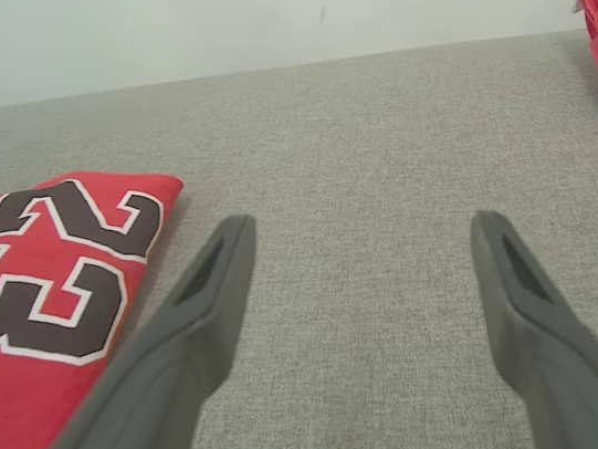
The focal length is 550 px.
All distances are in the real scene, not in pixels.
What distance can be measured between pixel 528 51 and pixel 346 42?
0.28 meters

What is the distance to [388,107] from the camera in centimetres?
33.7

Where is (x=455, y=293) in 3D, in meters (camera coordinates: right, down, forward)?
(0.061, 0.027, 0.205)

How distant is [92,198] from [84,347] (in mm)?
80

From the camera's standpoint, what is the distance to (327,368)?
0.20 meters

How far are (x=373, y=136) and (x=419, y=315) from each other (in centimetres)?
13.6

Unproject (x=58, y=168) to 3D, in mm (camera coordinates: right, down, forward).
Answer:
(-150, -36, 368)

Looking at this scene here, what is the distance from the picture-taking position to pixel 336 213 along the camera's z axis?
0.847ft

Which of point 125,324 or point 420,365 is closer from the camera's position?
point 420,365

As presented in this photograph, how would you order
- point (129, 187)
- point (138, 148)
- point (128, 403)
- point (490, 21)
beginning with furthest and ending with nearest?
point (490, 21) → point (138, 148) → point (129, 187) → point (128, 403)

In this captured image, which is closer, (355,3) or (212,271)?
(212,271)

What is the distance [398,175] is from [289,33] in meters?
0.41

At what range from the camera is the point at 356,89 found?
37.7 cm

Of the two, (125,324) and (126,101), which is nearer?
(125,324)

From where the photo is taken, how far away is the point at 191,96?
437 millimetres

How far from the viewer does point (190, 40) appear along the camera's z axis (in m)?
0.65

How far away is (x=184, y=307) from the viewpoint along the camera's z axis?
89 millimetres

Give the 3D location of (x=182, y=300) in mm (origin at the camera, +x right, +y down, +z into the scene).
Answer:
(-18, 12, 91)

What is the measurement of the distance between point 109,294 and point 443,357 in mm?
131

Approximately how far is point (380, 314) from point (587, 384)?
140mm

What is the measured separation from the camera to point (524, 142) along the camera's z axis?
0.886 feet

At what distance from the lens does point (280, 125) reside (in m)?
0.35

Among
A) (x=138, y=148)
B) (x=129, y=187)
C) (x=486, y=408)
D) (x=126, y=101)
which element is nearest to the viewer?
(x=486, y=408)
